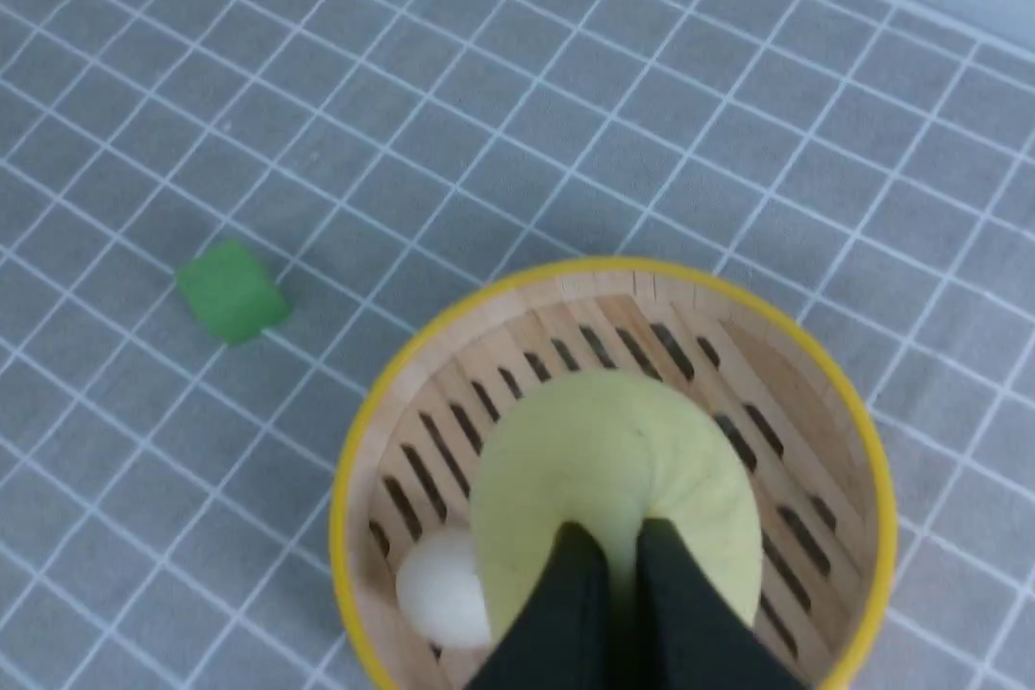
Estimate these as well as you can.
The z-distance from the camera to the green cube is 44.1 centimeters.
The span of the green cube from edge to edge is 4.1 centimeters.
